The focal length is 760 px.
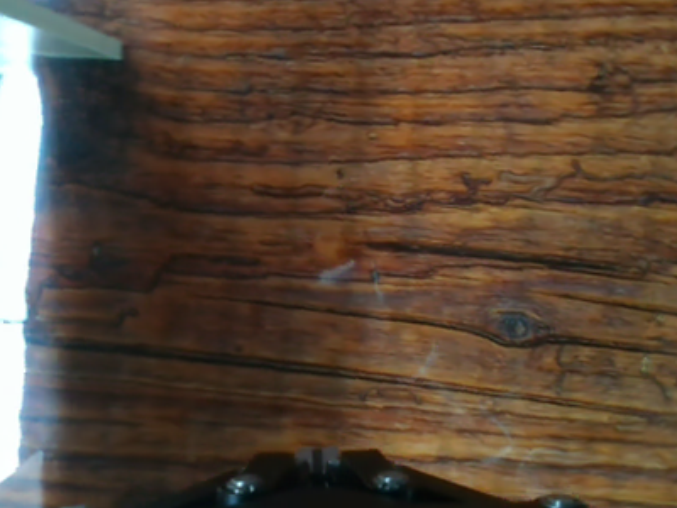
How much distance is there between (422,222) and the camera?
51.8 centimetres

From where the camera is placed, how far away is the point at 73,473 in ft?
1.805

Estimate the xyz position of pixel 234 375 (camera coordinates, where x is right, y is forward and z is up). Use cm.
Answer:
(-7.3, 53.7, -8.5)

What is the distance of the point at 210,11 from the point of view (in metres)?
0.504

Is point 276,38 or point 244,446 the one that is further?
point 244,446

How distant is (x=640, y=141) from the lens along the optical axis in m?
0.507

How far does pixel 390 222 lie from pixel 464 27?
13.6 cm

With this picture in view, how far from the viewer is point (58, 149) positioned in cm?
52.0

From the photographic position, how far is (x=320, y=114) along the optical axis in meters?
0.510

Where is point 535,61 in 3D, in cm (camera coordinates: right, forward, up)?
(12.9, 50.2, 12.6)

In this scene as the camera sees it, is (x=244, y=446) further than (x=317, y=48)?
Yes

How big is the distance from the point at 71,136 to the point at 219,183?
0.343 feet

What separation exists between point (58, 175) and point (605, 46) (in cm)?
37.4

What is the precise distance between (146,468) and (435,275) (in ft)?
0.813

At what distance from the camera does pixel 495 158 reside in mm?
511

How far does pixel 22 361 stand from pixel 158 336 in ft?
0.323

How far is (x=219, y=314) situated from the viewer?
0.531 metres

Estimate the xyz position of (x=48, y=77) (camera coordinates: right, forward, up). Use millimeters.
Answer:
(-195, 513, 119)

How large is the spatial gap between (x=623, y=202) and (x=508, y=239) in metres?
0.079

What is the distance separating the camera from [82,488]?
0.551 m
